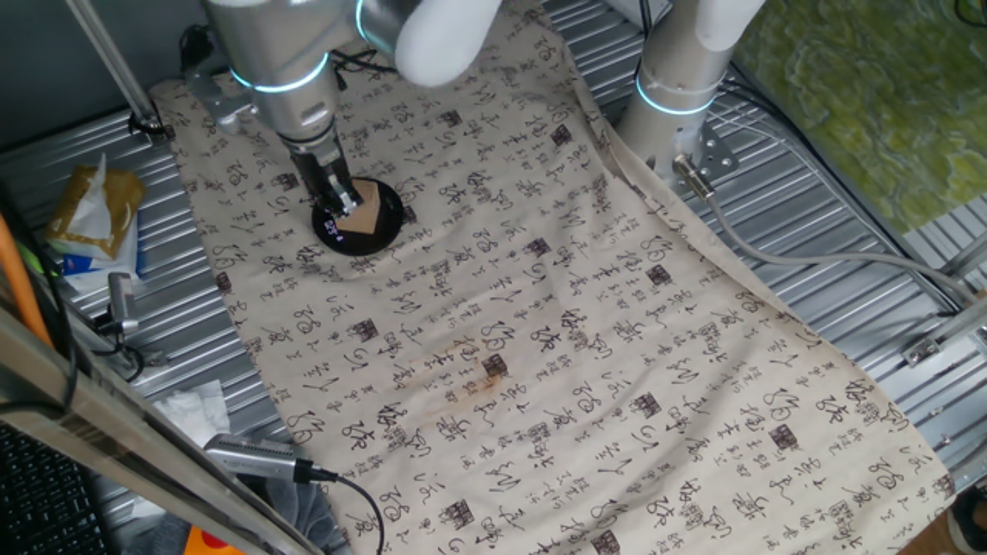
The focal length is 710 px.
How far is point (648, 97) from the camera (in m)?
1.085
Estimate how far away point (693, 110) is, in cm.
107.6
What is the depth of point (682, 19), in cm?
94.5
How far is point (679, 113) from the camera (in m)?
1.078
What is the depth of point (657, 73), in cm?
103.6
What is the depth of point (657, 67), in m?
1.029
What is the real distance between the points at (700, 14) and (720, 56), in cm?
10.0
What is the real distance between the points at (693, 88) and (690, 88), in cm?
0.5
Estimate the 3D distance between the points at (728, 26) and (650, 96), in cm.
17.3
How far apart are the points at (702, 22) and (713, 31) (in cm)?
2.3
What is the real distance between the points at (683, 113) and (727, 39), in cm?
14.3
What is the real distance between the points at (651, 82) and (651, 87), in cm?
0.8
